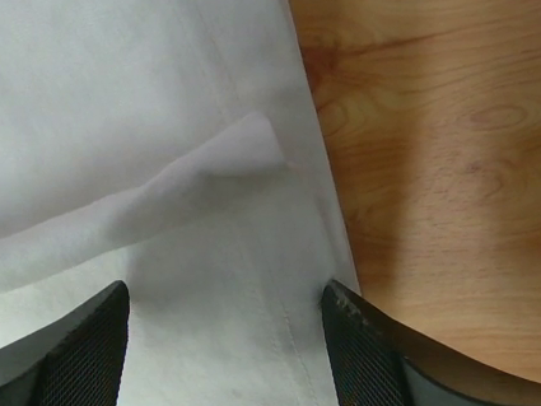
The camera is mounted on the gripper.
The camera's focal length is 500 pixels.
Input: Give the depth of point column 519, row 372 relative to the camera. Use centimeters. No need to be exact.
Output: 16 cm
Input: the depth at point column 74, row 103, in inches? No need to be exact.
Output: 6 in
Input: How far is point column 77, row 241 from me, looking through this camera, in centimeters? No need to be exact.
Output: 15 cm
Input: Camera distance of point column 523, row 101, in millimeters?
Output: 133 mm
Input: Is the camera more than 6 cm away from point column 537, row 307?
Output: yes
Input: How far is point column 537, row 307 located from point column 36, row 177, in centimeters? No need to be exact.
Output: 16 cm
